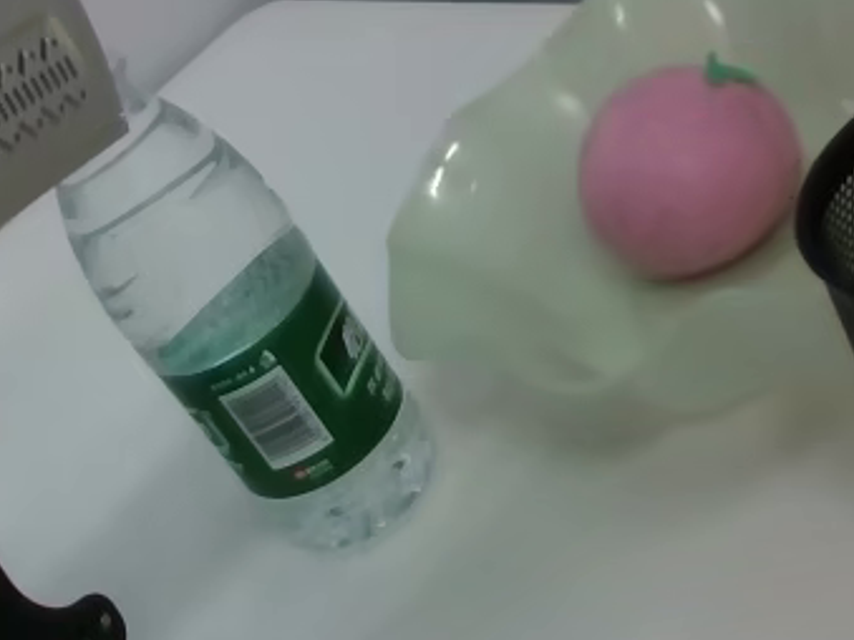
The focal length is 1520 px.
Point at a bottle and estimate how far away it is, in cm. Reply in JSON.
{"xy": [250, 359], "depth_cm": 43.0}
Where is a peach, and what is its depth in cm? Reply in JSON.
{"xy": [688, 170], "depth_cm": 44.3}
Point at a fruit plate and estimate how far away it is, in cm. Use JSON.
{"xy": [517, 308], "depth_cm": 48.4}
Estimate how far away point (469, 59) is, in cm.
68.7
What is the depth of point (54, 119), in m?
0.317
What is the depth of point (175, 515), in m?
0.548
